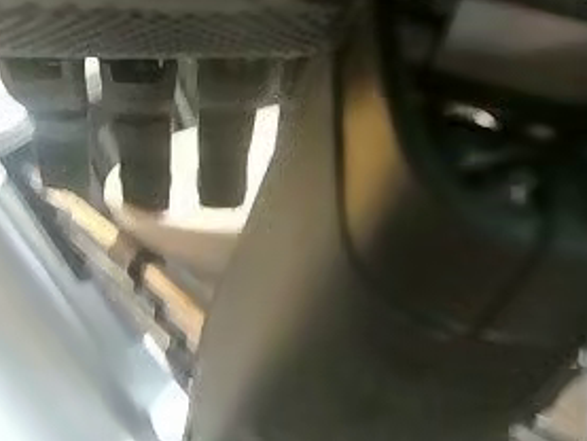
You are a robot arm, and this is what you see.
| camera range to the spot at <26, 32> | 7.0 centimeters |
| the spot at <223, 389> depth estimate | 8.8 centimeters |
| the spot at <513, 418> z distance from camera | 7.4 centimeters |
| the spot at <371, 92> depth | 5.8 centimeters |
| viewer distance to the spot at <329, 285> | 6.5 centimeters |
| the spot at <223, 389> → the spot at <329, 285> length | 3.1 centimeters |
| camera depth of the spot at <282, 420> | 8.0 centimeters |
| the spot at <210, 34> observed depth | 6.8 centimeters |
